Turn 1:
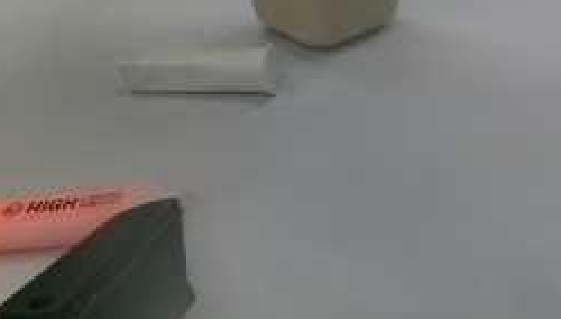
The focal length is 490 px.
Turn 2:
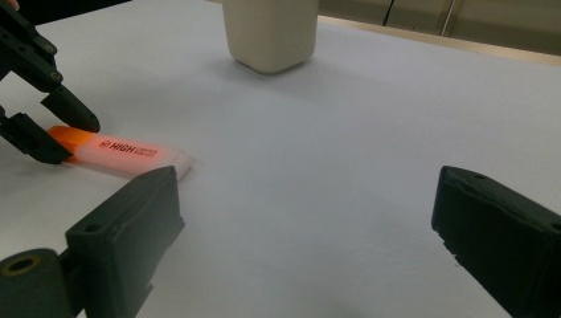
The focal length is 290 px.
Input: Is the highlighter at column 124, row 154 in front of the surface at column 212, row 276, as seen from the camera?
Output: No.
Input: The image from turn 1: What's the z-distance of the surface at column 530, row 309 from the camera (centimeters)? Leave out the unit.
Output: 15.2
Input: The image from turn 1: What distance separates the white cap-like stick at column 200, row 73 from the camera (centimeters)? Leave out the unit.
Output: 28.8
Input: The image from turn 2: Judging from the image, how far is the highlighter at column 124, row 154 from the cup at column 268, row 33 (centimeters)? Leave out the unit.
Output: 17.0
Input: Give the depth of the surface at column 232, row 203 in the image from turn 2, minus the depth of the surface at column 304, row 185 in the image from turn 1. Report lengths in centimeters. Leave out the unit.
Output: -3.4
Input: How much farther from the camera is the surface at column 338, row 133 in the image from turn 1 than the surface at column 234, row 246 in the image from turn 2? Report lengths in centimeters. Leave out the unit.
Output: 8.3
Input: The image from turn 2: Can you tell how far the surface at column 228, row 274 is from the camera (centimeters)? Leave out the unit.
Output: 15.1
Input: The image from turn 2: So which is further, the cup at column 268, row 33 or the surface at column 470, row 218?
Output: cup at column 268, row 33
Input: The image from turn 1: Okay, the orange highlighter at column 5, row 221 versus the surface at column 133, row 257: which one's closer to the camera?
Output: surface at column 133, row 257
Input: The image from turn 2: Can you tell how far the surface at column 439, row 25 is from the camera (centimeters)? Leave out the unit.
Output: 127.1
